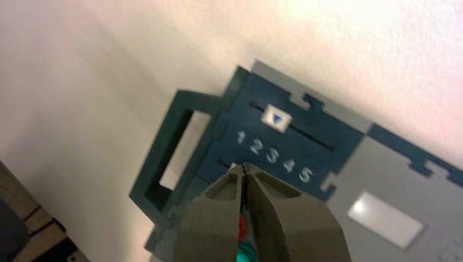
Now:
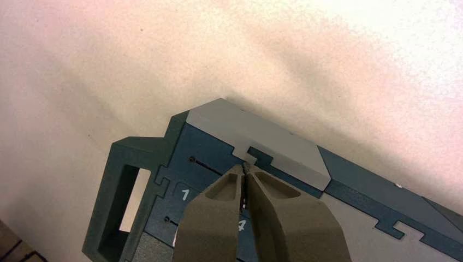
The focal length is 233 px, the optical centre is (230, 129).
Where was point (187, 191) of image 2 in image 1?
[243, 134]
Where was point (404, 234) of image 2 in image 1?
[433, 172]
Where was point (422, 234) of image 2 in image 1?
[449, 173]
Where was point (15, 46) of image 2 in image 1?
[69, 16]
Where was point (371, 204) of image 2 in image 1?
[407, 145]
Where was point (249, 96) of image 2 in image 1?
[287, 70]
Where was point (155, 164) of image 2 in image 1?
[216, 110]
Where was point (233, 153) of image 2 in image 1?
[290, 99]
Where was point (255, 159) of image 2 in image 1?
[308, 105]
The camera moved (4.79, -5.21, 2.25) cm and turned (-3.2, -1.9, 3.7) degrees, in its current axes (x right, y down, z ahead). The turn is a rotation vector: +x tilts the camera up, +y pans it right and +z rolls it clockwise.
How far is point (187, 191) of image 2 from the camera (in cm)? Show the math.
Match in image 1: (243, 134)
Lens distortion: small
Corrected for the turn = (243, 134) rotated by (3.2, 1.9, -3.7) degrees = (251, 120)
Shift in y = 120 - 191 = -71 px
Pixels from centre = 120 - 129 = -9 px
Depth = (focal length * move down - pixels from centre * move ahead) / shift = (233 * (-5.21) - (-9) * 2.25) / (-71) = (-1213.93 - (-20.25)) / (-71) = -1193.68 / (-71) = 16.8 cm
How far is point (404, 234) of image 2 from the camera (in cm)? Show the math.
Match in image 1: (433, 172)
Lens distortion: small
Corrected for the turn = (433, 172) rotated by (3.2, 1.9, -3.7) degrees = (447, 146)
Shift in y = 146 - 234 = -88 px
Pixels from centre = 146 - 129 = 17 px
Depth = (focal length * move down - pixels from centre * move ahead) / shift = (233 * (-5.21) - 17 * 2.25) / (-88) = (-1213.93 - 38.25) / (-88) = -1252.18 / (-88) = 14.2 cm
